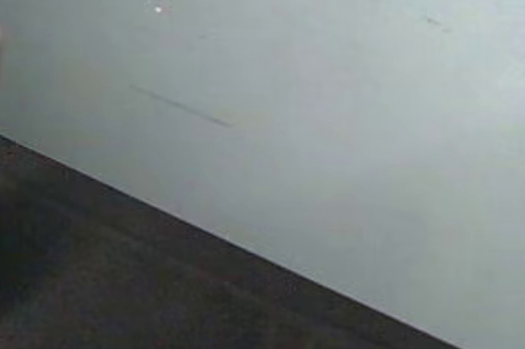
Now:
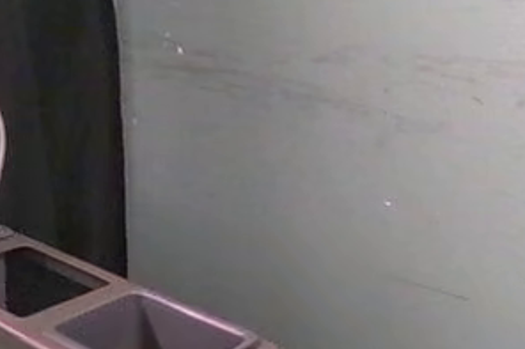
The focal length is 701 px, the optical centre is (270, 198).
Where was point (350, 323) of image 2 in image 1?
[99, 141]
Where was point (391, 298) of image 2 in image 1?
[147, 117]
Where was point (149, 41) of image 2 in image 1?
out of view
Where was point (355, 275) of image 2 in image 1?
[111, 88]
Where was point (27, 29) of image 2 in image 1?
out of view
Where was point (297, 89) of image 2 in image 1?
out of view
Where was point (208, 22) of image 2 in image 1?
out of view
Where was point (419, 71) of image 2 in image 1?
out of view
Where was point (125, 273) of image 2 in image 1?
out of view
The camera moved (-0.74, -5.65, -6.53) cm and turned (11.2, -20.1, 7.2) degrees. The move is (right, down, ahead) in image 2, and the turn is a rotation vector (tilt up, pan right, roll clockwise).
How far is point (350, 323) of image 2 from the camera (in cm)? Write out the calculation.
Match in image 1: (99, 141)
Lens distortion: small
Corrected for the turn = (99, 141) rotated by (-11.2, 20.1, -7.2) degrees = (351, 285)
Shift in y = 285 - 323 = -38 px
Pixels from centre = 285 - 198 = 87 px
Depth = (focal length * move down - pixels from centre * move ahead) / shift = (701 * (-5.65) - 87 * (-6.53)) / (-38) = (-3960.65 - (-568.11)) / (-38) = -3392.54 / (-38) = 89.3 cm
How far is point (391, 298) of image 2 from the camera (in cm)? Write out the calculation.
Match in image 1: (147, 117)
Lens distortion: small
Corrected for the turn = (147, 117) rotated by (-11.2, 20.1, -7.2) degrees = (395, 256)
Shift in y = 256 - 298 = -42 px
Pixels from centre = 256 - 198 = 58 px
Depth = (focal length * move down - pixels from centre * move ahead) / shift = (701 * (-5.65) - 58 * (-6.53)) / (-42) = (-3960.65 - (-378.74)) / (-42) = -3581.91 / (-42) = 85.3 cm
